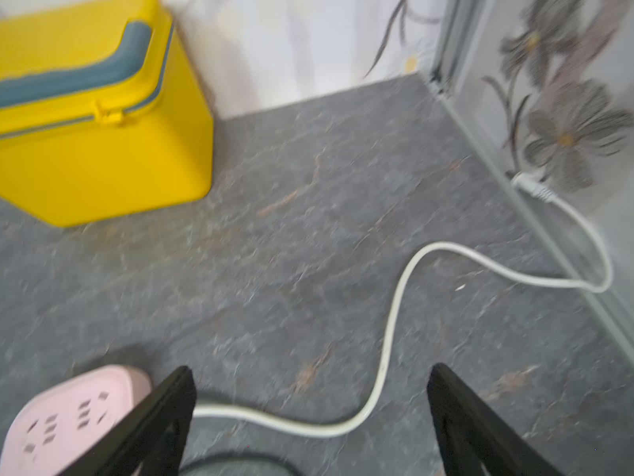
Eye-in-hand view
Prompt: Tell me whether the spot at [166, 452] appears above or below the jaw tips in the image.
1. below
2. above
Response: 1

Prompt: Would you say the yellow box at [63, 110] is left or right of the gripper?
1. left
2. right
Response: 1

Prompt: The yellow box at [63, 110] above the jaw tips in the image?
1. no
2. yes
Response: 2

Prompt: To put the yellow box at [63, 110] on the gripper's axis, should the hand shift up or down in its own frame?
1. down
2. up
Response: 2

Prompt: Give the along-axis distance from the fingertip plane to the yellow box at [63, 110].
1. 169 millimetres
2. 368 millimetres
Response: 1

